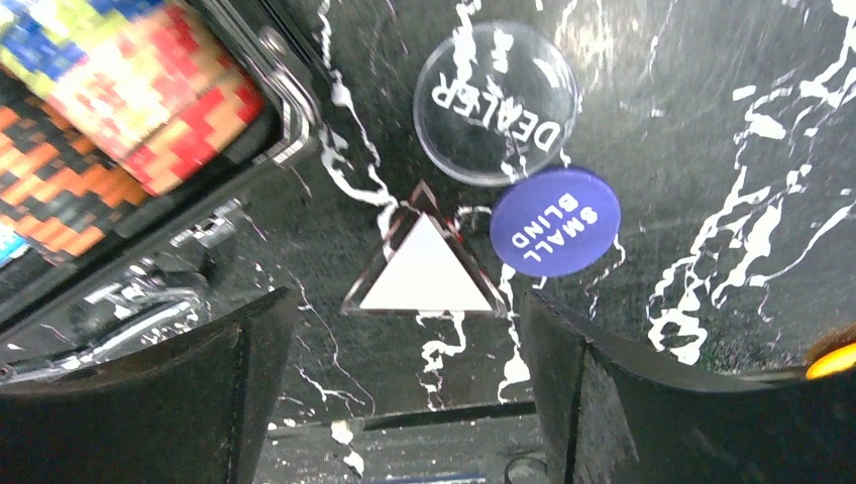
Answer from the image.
Q: Is the purple button seen at (557, 212) less than 30 mm from the gripper's fingertips?
(A) No
(B) Yes
A: A
